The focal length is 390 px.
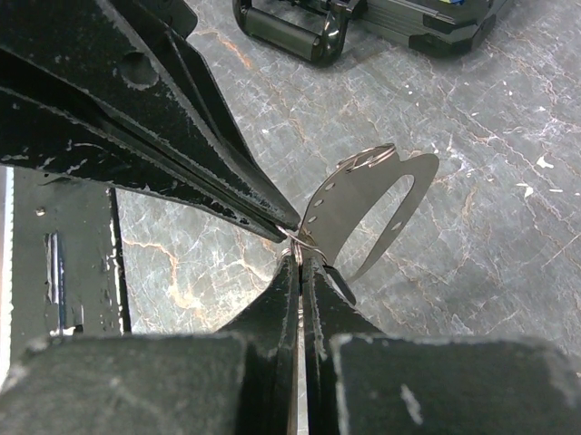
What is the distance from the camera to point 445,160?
299 millimetres

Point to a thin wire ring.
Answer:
[297,241]

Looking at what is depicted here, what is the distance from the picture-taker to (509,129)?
0.29 m

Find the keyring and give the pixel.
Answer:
[371,204]

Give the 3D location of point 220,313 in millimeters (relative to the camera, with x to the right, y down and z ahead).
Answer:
(-55, 76, 313)

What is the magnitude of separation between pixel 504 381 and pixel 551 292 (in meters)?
0.27

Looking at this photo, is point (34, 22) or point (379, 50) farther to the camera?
point (379, 50)

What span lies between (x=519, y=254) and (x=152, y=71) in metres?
0.26

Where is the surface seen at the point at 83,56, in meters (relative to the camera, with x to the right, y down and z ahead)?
(-0.043, -0.034, 0.084)

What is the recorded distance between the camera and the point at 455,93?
31.5 cm

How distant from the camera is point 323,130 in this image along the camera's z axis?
0.34 m

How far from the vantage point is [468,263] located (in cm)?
26.8

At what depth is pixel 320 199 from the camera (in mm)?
155

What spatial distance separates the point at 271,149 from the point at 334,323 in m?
0.28

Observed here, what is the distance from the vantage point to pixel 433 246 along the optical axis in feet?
0.92

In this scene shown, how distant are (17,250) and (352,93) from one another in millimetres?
359

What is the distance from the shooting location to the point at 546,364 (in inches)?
1.23

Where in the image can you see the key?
(341,282)

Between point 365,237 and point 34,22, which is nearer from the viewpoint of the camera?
point 34,22

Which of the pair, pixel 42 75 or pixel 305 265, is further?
pixel 305 265
